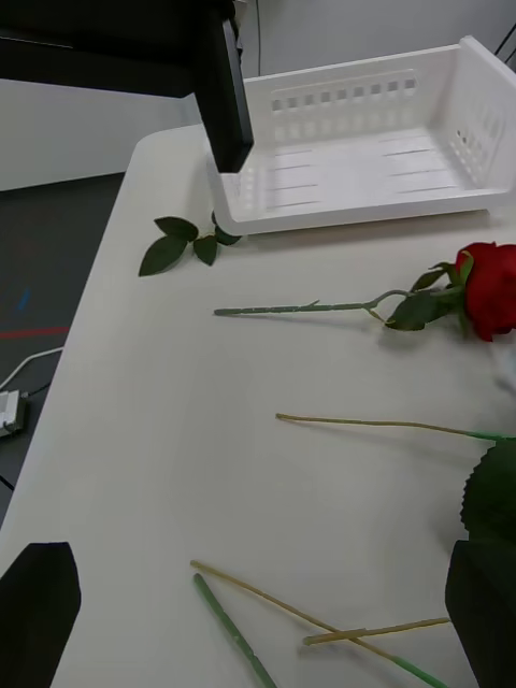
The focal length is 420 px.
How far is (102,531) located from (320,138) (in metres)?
0.640

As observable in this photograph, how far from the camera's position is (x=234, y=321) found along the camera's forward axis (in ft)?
1.513

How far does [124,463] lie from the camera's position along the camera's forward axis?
1.205 ft

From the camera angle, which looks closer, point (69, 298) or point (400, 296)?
point (400, 296)

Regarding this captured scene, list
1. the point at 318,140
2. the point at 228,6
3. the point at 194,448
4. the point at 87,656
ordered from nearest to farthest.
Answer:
the point at 228,6
the point at 87,656
the point at 194,448
the point at 318,140

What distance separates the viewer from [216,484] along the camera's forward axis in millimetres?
343

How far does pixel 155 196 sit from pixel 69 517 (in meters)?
0.508

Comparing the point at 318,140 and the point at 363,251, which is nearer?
the point at 363,251

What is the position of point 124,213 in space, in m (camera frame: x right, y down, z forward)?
(-0.200, -0.206, 0.656)

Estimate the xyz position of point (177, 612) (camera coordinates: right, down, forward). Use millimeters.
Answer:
(-51, 182, 286)

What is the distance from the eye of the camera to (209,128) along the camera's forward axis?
185mm

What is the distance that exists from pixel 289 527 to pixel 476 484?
0.435ft

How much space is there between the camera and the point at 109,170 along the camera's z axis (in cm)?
252.9

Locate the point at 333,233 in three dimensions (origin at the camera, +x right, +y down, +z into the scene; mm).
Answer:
(104, -143, 540)

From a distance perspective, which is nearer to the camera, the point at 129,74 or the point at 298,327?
the point at 129,74

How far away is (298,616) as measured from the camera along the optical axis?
0.274 m

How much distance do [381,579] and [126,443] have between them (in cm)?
23.4

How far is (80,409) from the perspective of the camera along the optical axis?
0.414 metres

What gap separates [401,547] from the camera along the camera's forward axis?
29.2 centimetres

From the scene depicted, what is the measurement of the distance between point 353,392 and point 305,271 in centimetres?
17.9

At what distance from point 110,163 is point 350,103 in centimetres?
222.5

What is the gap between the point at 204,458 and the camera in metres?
0.360

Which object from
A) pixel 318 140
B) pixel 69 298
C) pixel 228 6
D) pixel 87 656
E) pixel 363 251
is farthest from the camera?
pixel 69 298
